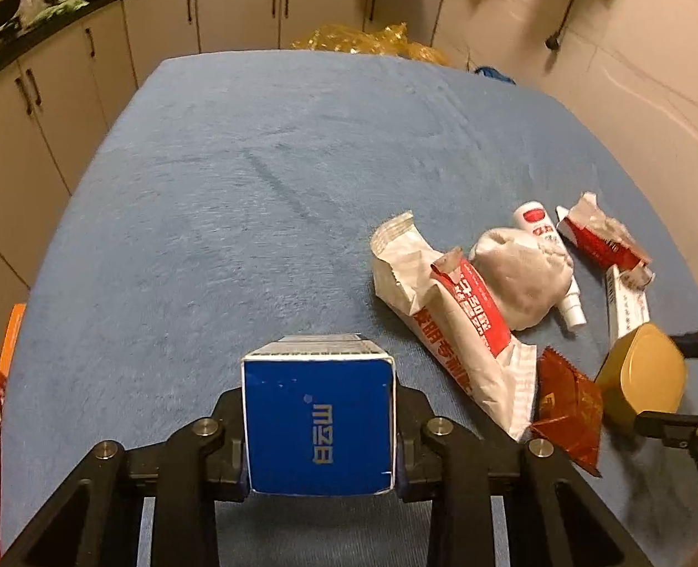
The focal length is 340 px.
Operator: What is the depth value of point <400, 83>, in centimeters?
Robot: 37.0 cm.
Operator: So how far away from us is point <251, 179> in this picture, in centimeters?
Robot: 23.0 cm.
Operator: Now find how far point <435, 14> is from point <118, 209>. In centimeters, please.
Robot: 159.0 cm.
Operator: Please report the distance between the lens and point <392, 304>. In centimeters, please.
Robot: 17.0 cm.
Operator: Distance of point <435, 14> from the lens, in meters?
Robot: 1.135 m.
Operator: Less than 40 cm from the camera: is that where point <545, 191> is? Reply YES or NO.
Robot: YES.
